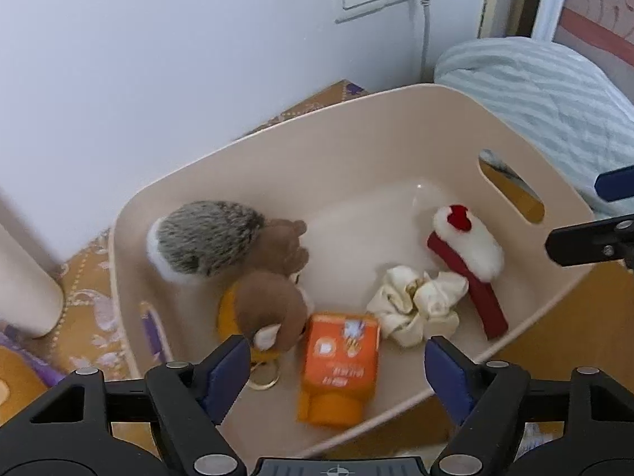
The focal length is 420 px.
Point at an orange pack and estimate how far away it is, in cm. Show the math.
Location: (340, 343)
Endpoints: (332, 426), (346, 314)
Size in the image = √((346 − 332)² + (426 − 314)²) = 113 px
True size ≈ 7.8 cm
Distance from the camera = focal length × true size ÷ size in the image = 420 × 7.8 ÷ 113 = 29.0 cm
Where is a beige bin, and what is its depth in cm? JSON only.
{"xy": [368, 167], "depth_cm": 36.4}
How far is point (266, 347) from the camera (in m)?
0.27
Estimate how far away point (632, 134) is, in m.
0.42
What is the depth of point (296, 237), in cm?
31.2
